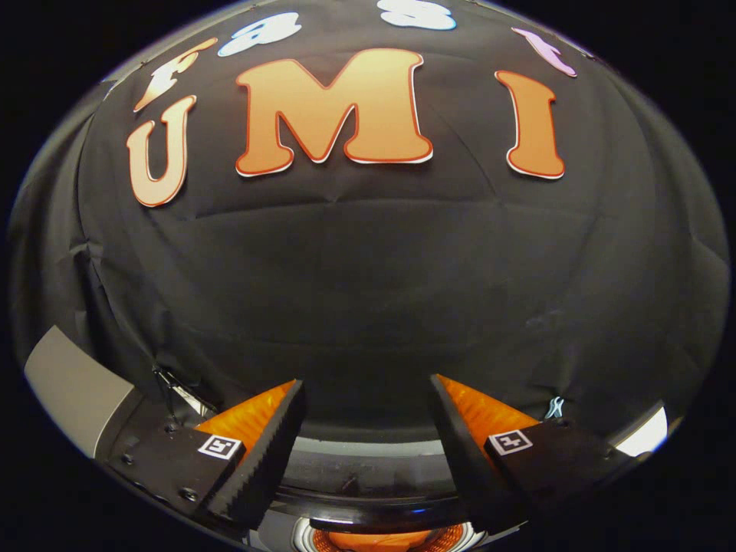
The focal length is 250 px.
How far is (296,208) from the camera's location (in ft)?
1.446

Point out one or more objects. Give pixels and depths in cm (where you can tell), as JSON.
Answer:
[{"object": "grey flat panel", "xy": [77, 391]}, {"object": "white ring", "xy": [303, 537]}, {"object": "black cloth wall", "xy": [368, 268], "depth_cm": 48.4}]

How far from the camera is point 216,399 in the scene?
726mm

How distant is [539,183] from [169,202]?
0.856 metres

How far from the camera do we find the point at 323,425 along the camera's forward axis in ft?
2.354

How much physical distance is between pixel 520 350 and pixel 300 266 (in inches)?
24.90

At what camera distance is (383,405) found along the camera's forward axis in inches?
25.68

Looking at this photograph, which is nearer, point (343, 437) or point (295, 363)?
point (295, 363)

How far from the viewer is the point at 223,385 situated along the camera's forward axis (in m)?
0.679

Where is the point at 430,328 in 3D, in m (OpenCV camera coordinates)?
(0.141, 0.136, 0.535)

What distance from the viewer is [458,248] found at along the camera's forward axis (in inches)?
18.05

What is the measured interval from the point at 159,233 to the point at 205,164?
0.271 meters

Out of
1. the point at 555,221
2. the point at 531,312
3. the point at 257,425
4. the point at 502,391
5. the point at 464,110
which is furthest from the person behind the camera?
the point at 502,391

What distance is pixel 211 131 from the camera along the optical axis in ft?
1.205

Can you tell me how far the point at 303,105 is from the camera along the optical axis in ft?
1.138

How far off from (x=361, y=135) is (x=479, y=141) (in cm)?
22.3

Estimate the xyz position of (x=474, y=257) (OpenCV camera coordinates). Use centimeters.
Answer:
(21.3, -4.4, 46.5)

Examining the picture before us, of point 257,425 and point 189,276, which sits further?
point 189,276
